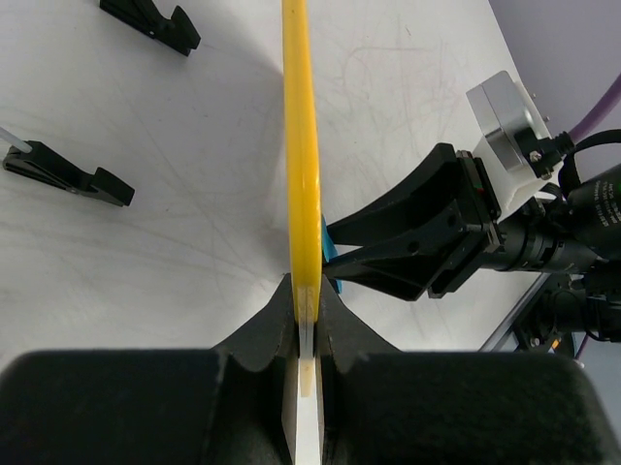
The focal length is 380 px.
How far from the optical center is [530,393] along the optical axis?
31 mm

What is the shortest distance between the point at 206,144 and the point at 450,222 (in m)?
0.207

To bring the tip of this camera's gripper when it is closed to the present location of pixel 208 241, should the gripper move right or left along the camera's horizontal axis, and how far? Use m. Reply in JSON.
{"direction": "left", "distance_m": 0.083}

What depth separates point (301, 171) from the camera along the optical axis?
0.074 m

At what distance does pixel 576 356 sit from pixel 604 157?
38.2cm

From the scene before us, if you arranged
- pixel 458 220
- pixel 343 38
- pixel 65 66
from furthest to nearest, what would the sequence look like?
pixel 343 38 → pixel 65 66 → pixel 458 220

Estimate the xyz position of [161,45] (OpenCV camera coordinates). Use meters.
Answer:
(-0.126, -0.161, 0.314)

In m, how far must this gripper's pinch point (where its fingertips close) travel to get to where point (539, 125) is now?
0.146

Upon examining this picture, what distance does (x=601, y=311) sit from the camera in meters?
0.498

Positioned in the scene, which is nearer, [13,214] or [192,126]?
[13,214]

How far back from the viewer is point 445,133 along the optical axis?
0.530 metres

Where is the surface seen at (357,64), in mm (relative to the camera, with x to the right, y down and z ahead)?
(53, -208, 451)

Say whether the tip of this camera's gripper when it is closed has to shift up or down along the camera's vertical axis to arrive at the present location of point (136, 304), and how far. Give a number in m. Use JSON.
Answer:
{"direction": "down", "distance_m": 0.030}

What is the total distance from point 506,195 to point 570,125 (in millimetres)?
664

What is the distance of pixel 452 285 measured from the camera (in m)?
0.271

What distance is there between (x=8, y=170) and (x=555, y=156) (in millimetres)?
316

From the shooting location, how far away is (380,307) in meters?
0.397

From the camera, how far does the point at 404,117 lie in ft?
1.583

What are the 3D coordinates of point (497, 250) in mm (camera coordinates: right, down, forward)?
(114, 7, 235)

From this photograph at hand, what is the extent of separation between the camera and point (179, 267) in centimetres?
28.9

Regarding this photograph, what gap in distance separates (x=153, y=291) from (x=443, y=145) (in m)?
0.229

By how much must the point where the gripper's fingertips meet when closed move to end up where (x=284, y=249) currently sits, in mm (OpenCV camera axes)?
(-24, -7, 195)

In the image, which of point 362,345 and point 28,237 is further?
point 28,237

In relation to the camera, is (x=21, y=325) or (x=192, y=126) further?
(x=192, y=126)

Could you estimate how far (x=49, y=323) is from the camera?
237 mm

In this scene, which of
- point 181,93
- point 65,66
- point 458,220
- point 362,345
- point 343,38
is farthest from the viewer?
point 343,38

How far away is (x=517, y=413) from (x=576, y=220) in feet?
0.875
